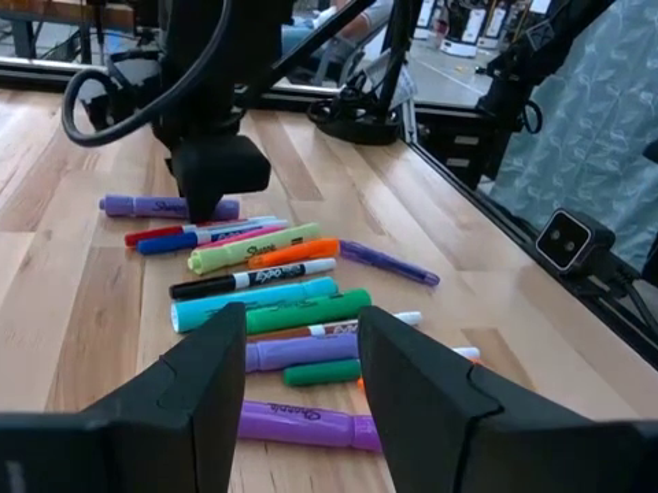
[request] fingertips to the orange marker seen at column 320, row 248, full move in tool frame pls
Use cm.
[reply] 3.2 centimetres to the right, 7.3 centimetres down, 26.4 centimetres forward
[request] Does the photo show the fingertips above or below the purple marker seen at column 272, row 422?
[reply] above
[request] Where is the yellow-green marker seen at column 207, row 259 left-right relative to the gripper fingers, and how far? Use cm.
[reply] 5.9 centimetres to the left
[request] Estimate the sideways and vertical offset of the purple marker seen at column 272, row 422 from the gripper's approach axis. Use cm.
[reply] 0.9 centimetres to the left, 10.7 centimetres down
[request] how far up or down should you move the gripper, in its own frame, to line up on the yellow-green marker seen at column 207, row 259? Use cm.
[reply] 6.8 centimetres down
